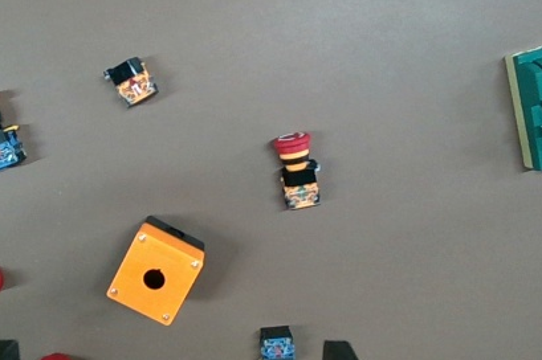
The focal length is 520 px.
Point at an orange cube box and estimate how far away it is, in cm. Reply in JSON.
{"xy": [159, 270], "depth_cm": 51.8}
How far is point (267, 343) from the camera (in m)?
0.563
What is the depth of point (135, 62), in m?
0.505
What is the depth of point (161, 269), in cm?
50.7
